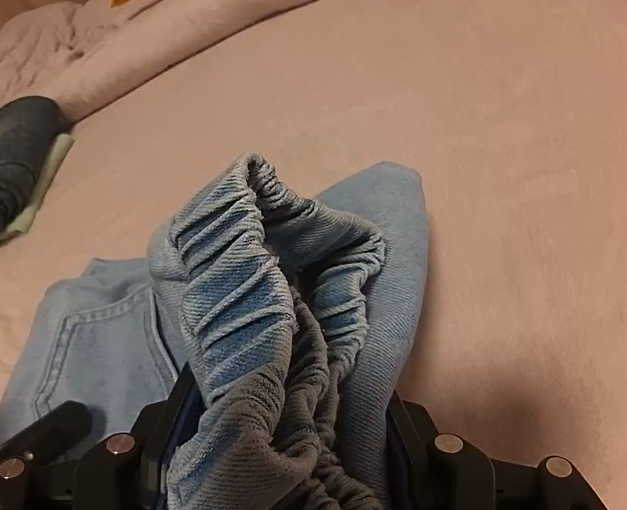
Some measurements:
1. Tell me how far into the scene the point at (402,229) sits, measured from the camera. Answer in a sentence.
The point at (402,229) has a depth from the camera of 154mm.
2. Which of the point at (463,427) or the point at (289,2) is the shorter distance from the camera? Answer in a sentence.
Comparing how far the point at (463,427) and the point at (289,2) are from the camera, the nearer is the point at (463,427).
3. Could you work out the distance between the point at (374,77) and the point at (402,229)? Answer in a sentence.
The point at (374,77) and the point at (402,229) sit about 177mm from each other.
